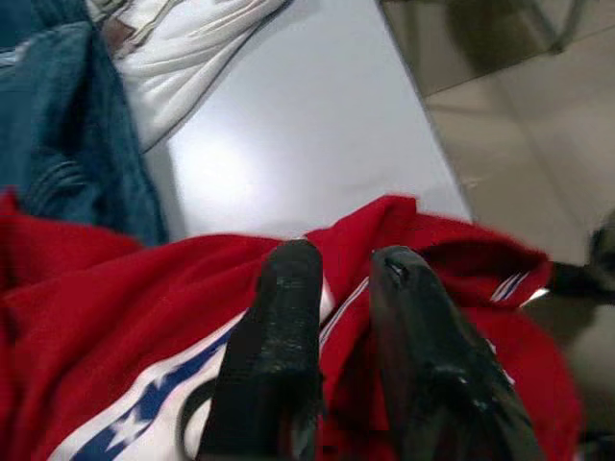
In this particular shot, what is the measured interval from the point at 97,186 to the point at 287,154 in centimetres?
12.3

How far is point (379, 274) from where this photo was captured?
0.087 m

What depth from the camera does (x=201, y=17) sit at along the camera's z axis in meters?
0.286

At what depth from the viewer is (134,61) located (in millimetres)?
287

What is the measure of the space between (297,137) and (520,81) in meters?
0.972

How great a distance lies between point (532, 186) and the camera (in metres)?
0.898

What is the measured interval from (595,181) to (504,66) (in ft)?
1.222

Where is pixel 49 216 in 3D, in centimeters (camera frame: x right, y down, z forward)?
(-15.6, -1.1, 23.0)

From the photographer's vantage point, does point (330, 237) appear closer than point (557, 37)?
Yes

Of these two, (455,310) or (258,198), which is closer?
(455,310)

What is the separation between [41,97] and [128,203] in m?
0.092

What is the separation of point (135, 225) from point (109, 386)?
12.3cm

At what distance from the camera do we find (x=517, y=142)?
36.84 inches

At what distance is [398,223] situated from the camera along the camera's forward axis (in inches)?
6.26

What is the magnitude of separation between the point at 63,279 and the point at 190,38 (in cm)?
20.4

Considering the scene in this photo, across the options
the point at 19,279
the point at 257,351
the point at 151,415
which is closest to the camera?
the point at 257,351

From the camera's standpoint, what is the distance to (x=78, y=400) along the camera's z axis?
0.139m

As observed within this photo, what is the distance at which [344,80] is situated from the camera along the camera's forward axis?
0.813 feet

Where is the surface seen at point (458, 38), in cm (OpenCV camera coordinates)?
(41.5, -55.0, 107.0)

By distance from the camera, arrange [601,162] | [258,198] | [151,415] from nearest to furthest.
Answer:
[151,415]
[258,198]
[601,162]

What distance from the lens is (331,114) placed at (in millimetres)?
241

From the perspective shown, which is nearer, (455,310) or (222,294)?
(455,310)

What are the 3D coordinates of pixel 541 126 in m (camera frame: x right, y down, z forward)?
(0.561, -0.266, 0.931)
